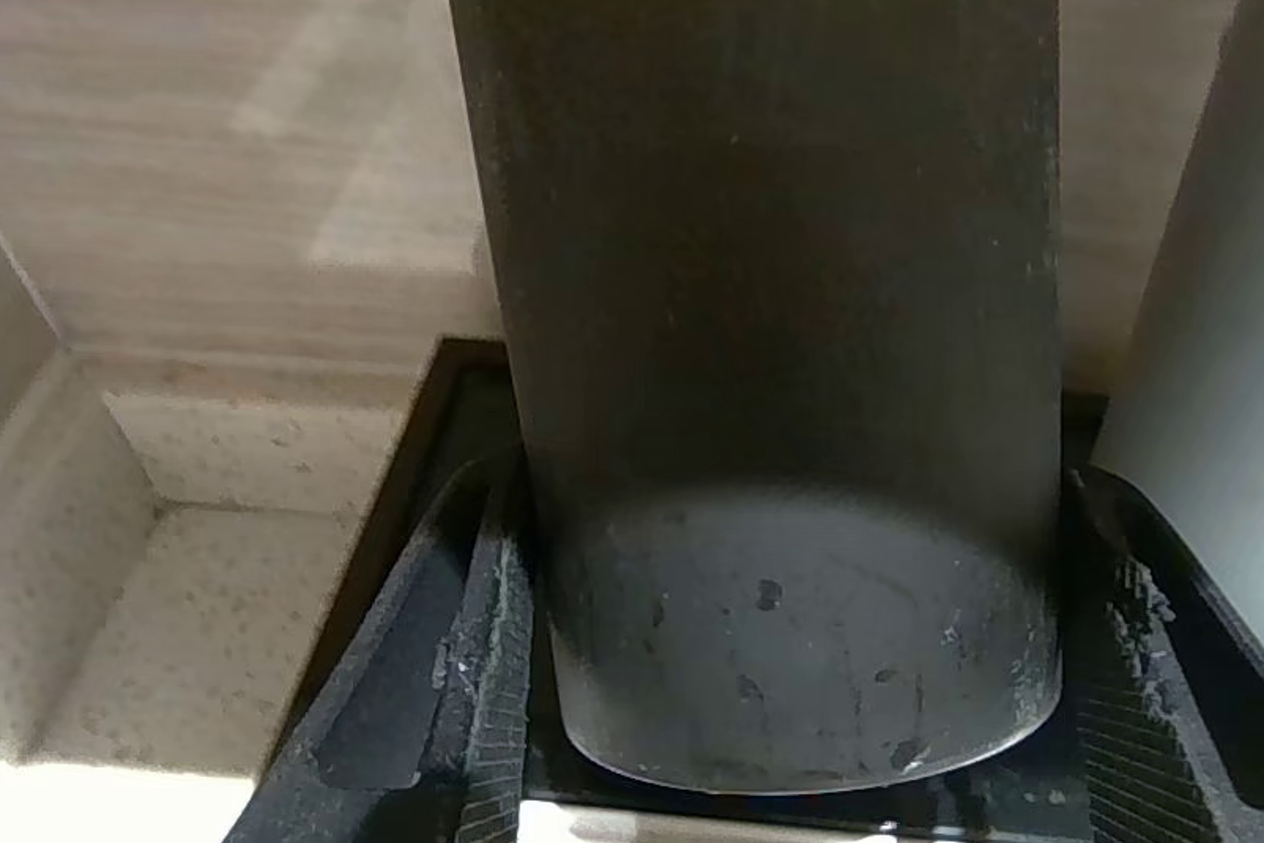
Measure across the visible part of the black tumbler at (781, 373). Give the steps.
Actual span ≈ 5.6 cm
Endpoints: (515, 375), (1058, 372)
Apparent span = √((1058 - 515)² + (375 - 372)²) = 543 px
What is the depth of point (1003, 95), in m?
0.090
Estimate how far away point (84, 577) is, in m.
0.248
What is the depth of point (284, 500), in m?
0.274
